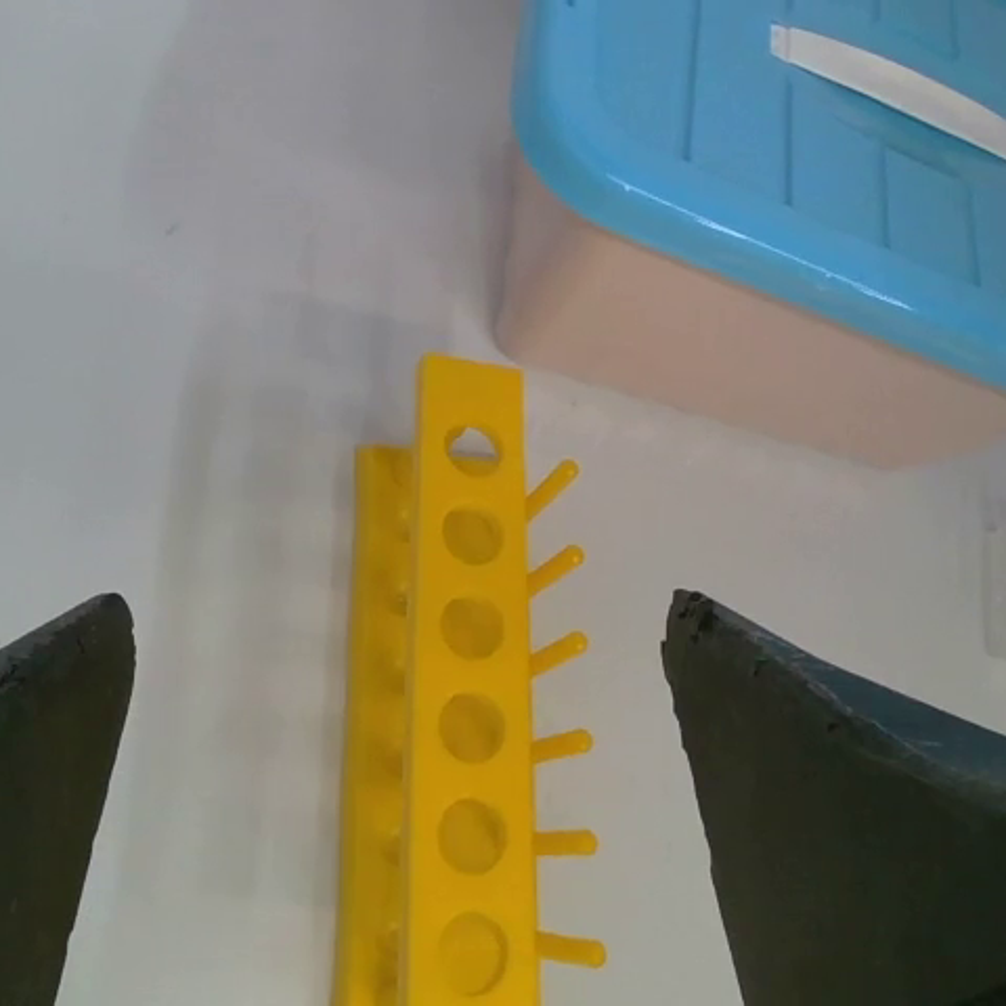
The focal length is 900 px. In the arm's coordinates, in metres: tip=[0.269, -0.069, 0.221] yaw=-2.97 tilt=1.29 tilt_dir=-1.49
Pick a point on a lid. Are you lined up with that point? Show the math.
Lid: pixel (929, 162)
Where the gripper would land if lowered straight down: (240, 766)
Gap right in the picture ≈ 0.240 m
Gap up in the picture ≈ 0.220 m
Picture right, in the arm's axes = (cos(yaw), sin(yaw)) = (cos(-2.97), sin(-2.97)) = (-0.985, -0.171)
Picture up, in the arm's axes = (-sin(yaw), cos(yaw)) = (0.171, -0.985)
Move = gap right × picture right + gap up × picture up = 0.240 × (-0.985, -0.171) + 0.220 × (0.171, -0.985) = (-0.199, -0.258) m
Target = tip + move = (0.269, -0.069) + (-0.199, -0.258) = (0.070, -0.327) m
Distance to move = √((-0.199)² + (-0.258)²) = 0.326 m
Lined up (within 0.02 m)? 0.326 ≥ 0.02, so no
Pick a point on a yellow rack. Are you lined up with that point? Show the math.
Yellow rack: pixel (443, 942)
Where the gripper would land if lowered straight down: (240, 766)
Gap right in the picture ≈ 0.051 m
Gap up in the picture ≈ -0.058 m
Picture right, in the arm's axes = (cos(yaw), sin(yaw)) = (cos(-2.97), sin(-2.97)) = (-0.985, -0.171)
Picture up, in the arm's axes = (-sin(yaw), cos(yaw)) = (0.171, -0.985)
Move = gap right × picture right + gap up × picture up = 0.051 × (-0.985, -0.171) + (-0.058) × (0.171, -0.985) = (-0.060, 0.048) m
Target = tip + move = (0.269, -0.069) + (-0.060, 0.048) = (0.209, -0.021) m
Distance to move = √((-0.060)² + 0.048²) = 0.077 m
Lined up (within 0.02 m)? 0.077 ≥ 0.02, so no
